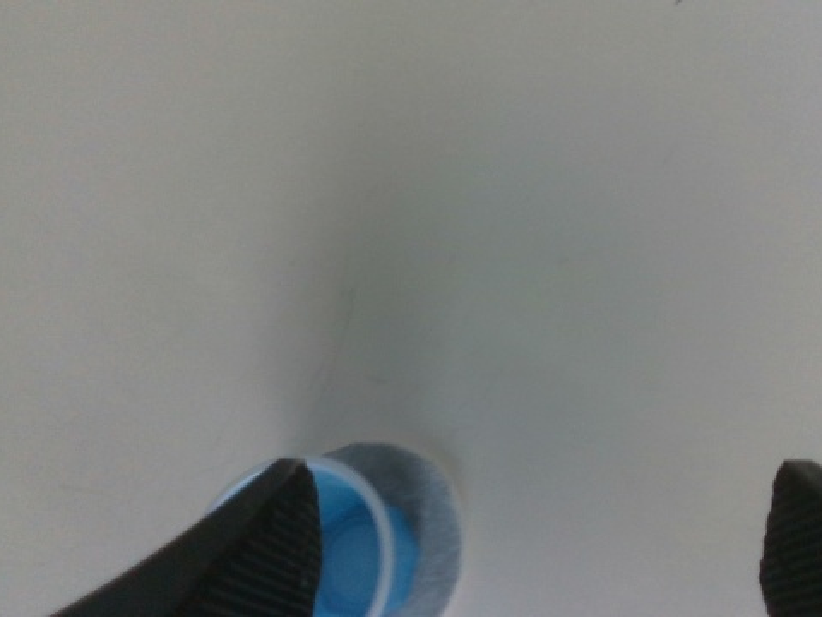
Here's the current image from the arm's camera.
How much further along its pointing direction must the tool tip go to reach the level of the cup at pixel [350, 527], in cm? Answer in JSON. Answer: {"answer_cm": 17.4}
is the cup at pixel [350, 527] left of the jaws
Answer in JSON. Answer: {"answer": true}
